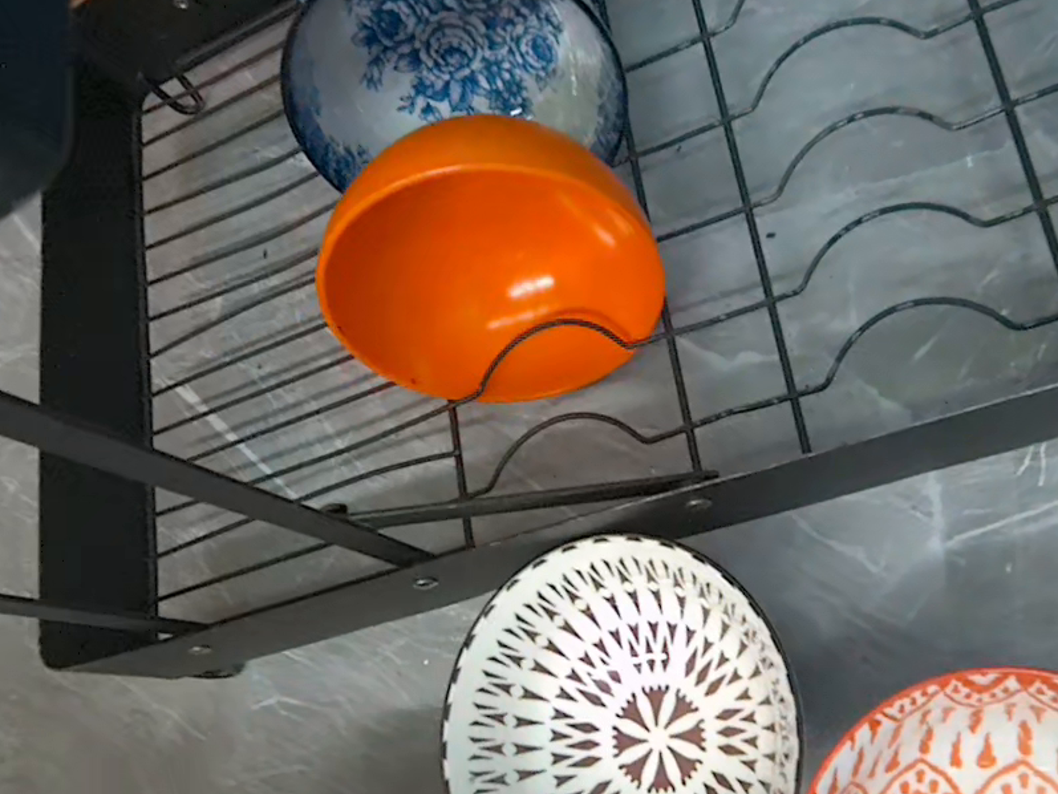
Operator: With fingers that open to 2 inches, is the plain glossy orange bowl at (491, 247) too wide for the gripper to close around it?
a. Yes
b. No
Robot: a
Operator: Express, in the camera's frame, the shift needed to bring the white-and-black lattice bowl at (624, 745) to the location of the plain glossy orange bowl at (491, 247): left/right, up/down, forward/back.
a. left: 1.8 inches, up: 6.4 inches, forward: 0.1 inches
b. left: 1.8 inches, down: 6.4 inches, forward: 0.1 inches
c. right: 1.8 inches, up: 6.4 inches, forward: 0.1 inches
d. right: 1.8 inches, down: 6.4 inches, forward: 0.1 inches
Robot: a
